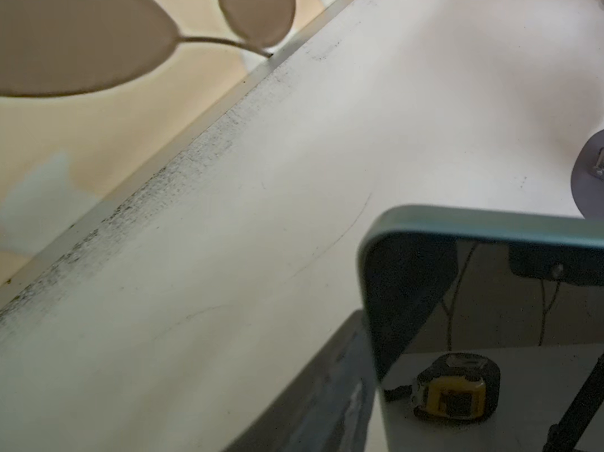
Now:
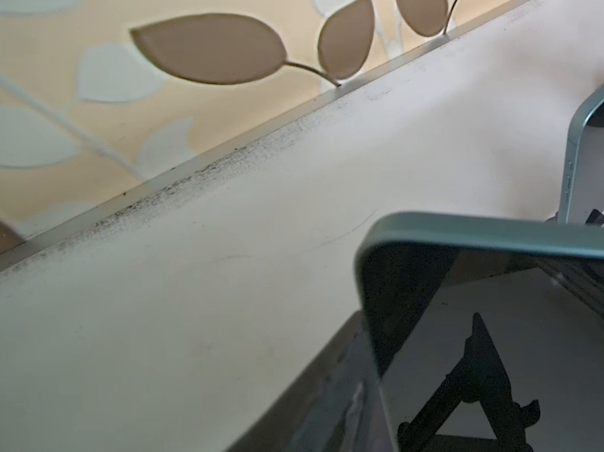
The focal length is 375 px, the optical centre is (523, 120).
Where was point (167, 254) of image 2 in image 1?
[97, 342]
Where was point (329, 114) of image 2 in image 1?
[268, 92]
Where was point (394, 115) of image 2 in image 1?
[356, 70]
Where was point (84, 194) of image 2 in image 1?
out of view
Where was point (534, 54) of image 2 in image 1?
out of view
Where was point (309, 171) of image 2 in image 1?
[266, 172]
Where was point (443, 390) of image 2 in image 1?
moved
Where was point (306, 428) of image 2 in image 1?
on the gripper
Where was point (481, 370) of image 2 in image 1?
moved
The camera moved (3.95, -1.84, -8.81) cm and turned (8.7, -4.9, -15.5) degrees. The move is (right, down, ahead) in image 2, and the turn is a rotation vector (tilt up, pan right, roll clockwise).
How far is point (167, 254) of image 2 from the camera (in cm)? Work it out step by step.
Same point in image 1: (97, 342)
Lens distortion: small, but non-square pixels can throw off triangulation
Estimated depth: about 30.9 cm
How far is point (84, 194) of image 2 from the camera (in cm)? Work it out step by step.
Same point in image 1: out of view, so can't triangulate
Estimated depth: about 33.2 cm
